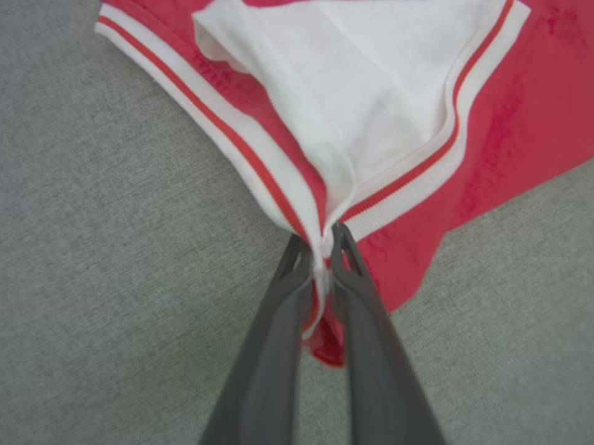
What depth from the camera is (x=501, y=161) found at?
0.430ft

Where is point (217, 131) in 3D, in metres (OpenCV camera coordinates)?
(-0.031, -0.036, 0.117)

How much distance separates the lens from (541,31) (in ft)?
0.432

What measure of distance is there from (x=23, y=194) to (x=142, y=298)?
0.224 feet

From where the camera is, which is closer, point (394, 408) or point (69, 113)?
point (394, 408)

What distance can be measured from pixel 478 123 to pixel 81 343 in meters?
0.195

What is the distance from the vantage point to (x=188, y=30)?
0.126 meters

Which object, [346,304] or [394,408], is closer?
[394,408]

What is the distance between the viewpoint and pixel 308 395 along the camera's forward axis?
5.12 inches

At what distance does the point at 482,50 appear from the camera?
0.127 metres

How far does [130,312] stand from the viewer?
128 millimetres

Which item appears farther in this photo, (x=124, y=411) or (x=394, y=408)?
(x=124, y=411)

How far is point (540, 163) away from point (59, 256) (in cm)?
21.7

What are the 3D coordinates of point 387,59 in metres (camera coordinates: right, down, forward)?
(0.039, -0.070, 0.125)

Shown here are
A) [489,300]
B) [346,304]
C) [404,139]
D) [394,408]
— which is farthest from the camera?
[489,300]

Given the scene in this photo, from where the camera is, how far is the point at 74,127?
0.130 meters

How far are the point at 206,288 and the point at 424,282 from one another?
0.096 m

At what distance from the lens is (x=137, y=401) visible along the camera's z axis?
0.419 ft

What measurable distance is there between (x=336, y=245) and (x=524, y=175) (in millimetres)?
105

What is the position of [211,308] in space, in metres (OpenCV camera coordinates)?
(-0.036, 0.036, 0.129)

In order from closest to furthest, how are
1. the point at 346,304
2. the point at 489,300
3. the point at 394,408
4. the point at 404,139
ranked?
1. the point at 394,408
2. the point at 346,304
3. the point at 404,139
4. the point at 489,300

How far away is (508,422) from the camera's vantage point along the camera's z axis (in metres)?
0.142

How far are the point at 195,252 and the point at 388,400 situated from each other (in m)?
0.098
